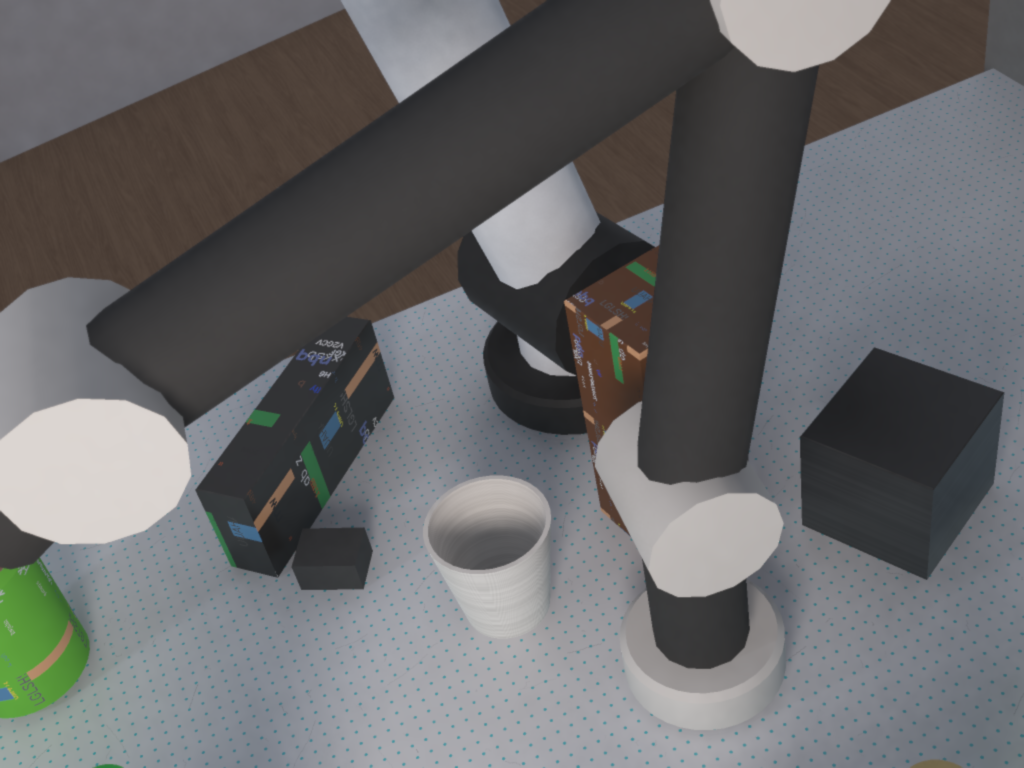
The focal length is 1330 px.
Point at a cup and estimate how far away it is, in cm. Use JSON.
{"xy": [491, 540], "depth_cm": 86.4}
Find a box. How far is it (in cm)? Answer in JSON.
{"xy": [296, 447], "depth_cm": 90.7}
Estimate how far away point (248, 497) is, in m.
0.862
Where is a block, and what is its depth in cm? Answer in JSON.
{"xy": [332, 558], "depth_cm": 88.3}
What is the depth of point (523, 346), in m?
0.973
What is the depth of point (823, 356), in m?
0.985
